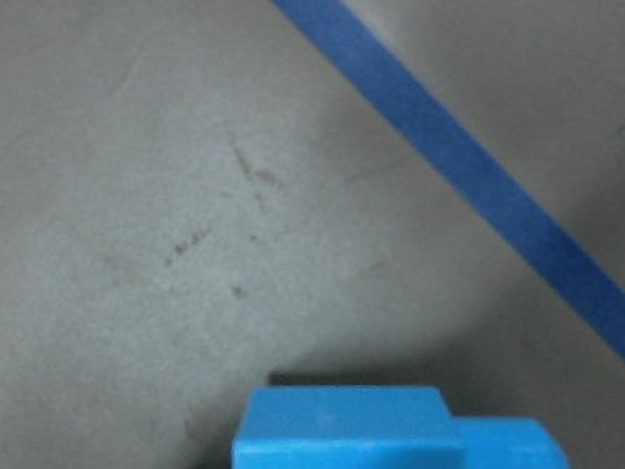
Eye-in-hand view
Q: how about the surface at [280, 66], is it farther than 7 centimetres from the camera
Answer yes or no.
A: yes
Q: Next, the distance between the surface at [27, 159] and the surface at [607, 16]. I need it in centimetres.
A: About 12.1 centimetres apart.
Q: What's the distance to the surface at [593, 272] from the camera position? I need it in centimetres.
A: That's 14.8 centimetres.
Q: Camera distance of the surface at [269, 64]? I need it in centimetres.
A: I'd estimate 14.8 centimetres.
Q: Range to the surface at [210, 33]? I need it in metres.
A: The depth is 0.148 metres.
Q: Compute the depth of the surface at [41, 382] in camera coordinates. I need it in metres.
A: Roughly 0.156 metres from the viewpoint.
